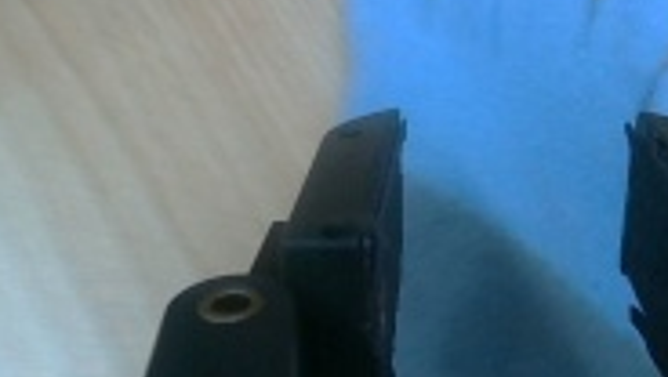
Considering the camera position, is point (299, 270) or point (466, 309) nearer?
point (299, 270)

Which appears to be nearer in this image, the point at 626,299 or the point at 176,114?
the point at 626,299

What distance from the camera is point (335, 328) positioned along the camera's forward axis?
7.7 cm

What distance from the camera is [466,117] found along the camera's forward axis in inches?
5.66

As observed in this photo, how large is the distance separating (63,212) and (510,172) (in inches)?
3.32

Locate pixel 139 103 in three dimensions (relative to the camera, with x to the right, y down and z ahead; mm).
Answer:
(-39, -17, 165)

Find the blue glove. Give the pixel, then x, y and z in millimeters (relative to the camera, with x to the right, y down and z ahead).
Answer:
[524,74], at (37, -22, 150)

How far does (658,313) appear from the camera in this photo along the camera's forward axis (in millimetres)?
86

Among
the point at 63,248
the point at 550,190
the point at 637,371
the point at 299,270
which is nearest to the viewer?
the point at 299,270

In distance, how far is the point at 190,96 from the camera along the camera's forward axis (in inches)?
6.50

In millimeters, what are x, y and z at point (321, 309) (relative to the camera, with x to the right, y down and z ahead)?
(-1, 12, 77)

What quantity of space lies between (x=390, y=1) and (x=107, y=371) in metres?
0.090

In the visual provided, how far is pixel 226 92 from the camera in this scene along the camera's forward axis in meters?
0.165

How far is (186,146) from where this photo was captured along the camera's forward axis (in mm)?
160

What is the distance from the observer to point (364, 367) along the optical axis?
0.256 feet

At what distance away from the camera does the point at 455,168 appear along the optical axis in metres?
0.137
